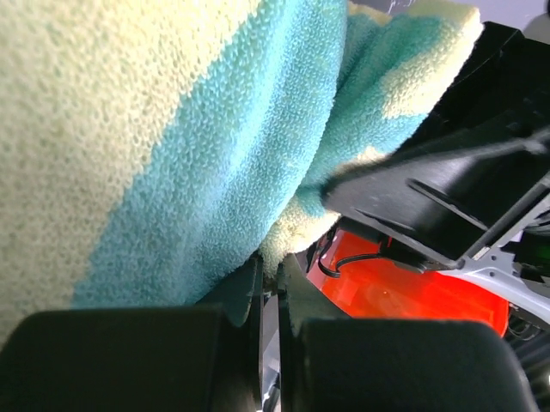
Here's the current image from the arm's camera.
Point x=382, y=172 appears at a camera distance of 4.9 inches.
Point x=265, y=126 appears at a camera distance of 4.3 inches.
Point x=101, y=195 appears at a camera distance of 2.8 inches.
